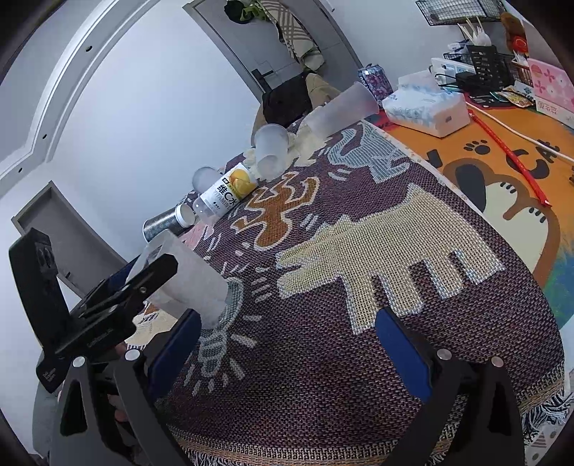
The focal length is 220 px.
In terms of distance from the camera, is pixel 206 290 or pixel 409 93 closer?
pixel 206 290

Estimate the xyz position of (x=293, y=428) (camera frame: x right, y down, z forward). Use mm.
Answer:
(5, 126, 113)

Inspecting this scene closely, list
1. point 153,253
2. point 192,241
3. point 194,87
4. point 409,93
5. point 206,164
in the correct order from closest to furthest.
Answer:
point 153,253 → point 409,93 → point 192,241 → point 194,87 → point 206,164

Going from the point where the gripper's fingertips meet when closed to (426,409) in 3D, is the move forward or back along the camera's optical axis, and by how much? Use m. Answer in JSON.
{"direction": "back", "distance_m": 0.089}

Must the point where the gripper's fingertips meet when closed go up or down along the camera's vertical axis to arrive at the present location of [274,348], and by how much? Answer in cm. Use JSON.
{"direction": "down", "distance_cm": 4.9}

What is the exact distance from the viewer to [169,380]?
0.231 feet

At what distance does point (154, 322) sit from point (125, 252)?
2.827m

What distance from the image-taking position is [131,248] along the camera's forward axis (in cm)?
234.5

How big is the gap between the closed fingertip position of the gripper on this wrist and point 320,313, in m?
0.051

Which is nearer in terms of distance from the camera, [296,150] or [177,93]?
[296,150]

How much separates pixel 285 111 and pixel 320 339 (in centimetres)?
103.5

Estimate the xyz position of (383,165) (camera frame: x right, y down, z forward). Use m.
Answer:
(0.126, -0.105, 0.255)

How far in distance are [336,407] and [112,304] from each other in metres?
0.163

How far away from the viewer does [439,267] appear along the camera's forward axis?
0.438 feet

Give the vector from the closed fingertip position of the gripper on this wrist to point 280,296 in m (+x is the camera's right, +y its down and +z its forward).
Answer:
(-0.008, 0.012, 0.077)

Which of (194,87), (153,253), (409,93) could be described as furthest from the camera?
(194,87)

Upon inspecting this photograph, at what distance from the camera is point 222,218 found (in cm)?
42.4

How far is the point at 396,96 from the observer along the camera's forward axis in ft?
0.924

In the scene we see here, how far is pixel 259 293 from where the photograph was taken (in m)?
0.225

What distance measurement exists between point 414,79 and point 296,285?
0.350m

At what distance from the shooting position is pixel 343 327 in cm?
15.1

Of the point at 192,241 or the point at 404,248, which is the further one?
the point at 192,241

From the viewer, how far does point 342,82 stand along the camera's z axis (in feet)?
4.423

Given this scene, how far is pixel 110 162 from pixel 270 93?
1854 millimetres

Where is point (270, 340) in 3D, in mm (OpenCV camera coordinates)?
(-14, 82, 179)

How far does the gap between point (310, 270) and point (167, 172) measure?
2081 millimetres

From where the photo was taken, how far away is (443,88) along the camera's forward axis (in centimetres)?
20.9
